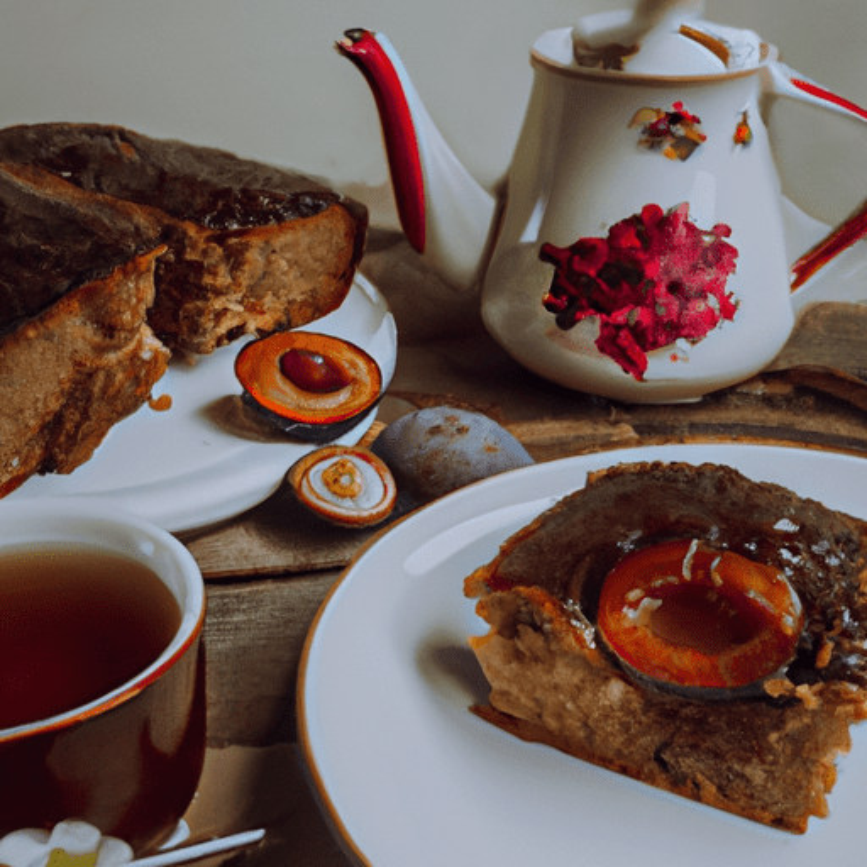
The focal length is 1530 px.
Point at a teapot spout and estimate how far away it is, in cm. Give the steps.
Pixel: (425, 168)
Opposite edges: (361, 29), (473, 283)
Size in the image = √((473 − 361)² + (283 − 29)²) = 278 px
Real size ≈ 9.2 cm
Depth = focal length × real size ÷ size in the image = 1530 × 9.2 ÷ 278 = 50.6 cm
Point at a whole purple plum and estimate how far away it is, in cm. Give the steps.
Pixel: (446, 451)
Opposite edges: (380, 456), (522, 446)
Size in the image = √((522 − 380)² + (456 − 446)²) = 142 px
Real size ≈ 4.4 cm
Depth = focal length × real size ÷ size in the image = 1530 × 4.4 ÷ 142 = 47.4 cm
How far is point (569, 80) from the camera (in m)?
0.482
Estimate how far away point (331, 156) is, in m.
0.605
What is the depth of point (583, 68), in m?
0.478
